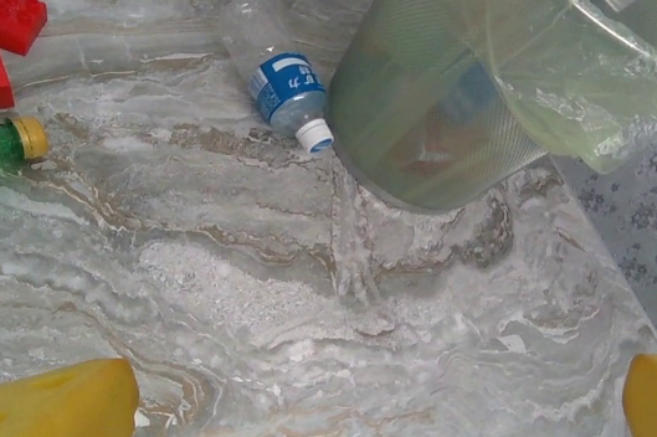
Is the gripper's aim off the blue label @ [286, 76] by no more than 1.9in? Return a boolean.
false
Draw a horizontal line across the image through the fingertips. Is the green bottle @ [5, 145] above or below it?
above
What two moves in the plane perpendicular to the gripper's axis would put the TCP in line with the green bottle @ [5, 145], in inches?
10.3in to the left; 1.5in down
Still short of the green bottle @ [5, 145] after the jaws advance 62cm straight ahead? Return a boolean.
false
